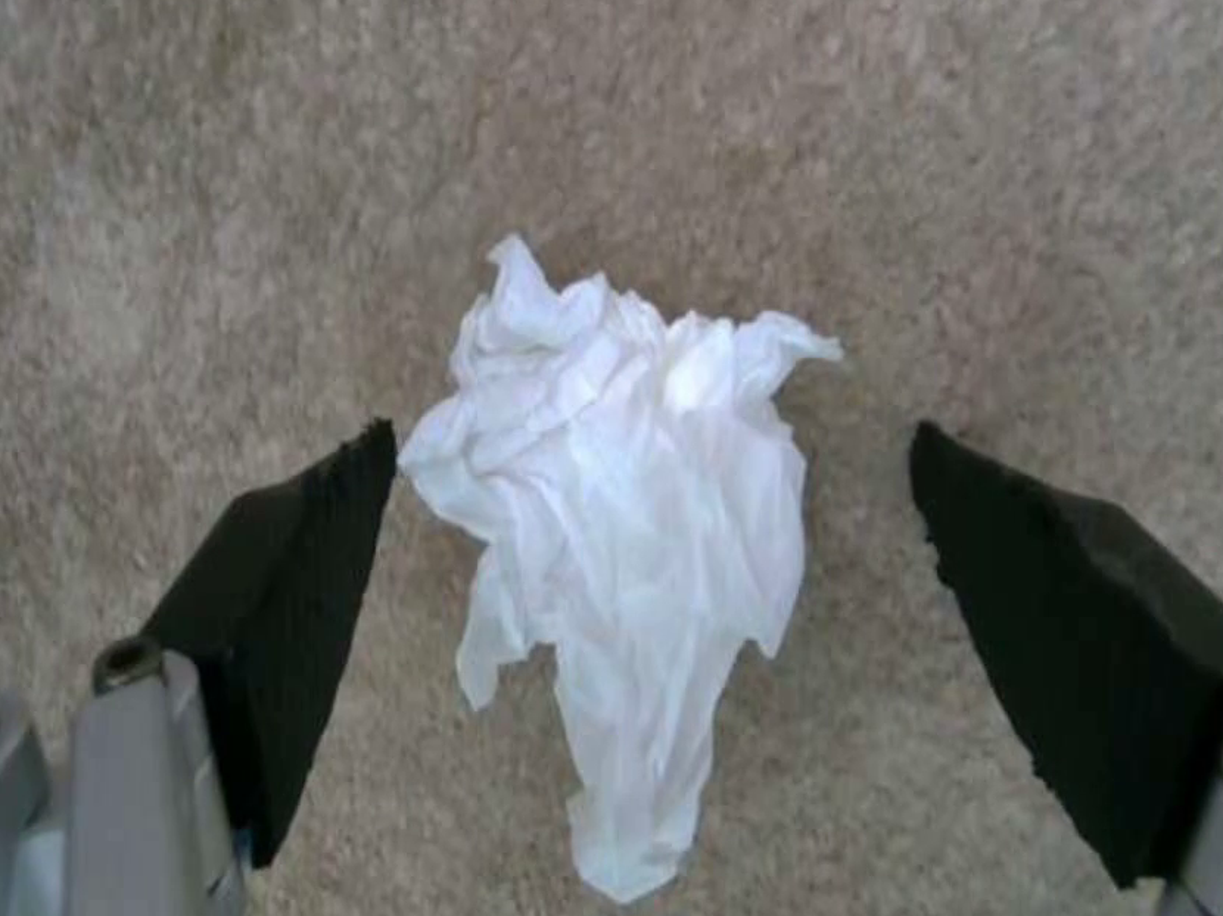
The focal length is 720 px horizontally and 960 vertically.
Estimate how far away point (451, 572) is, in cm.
14.8
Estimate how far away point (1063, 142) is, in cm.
10.8
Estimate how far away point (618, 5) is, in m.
0.13
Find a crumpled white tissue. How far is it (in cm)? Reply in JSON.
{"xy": [628, 523], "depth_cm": 12.8}
